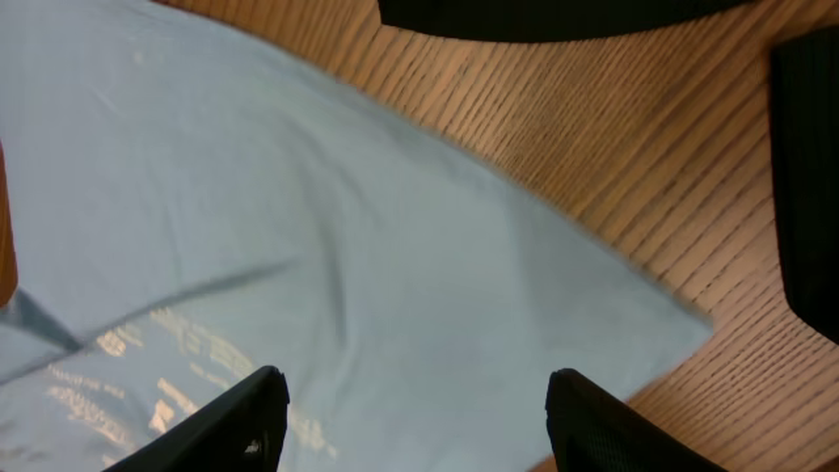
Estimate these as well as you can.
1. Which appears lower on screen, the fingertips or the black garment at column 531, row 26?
The fingertips
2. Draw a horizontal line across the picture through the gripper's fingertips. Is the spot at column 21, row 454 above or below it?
Below
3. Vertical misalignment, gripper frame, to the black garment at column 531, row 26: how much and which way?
Up 78 mm
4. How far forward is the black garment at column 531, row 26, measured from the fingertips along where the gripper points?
Roughly 163 mm
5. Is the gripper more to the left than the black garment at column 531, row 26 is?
Yes
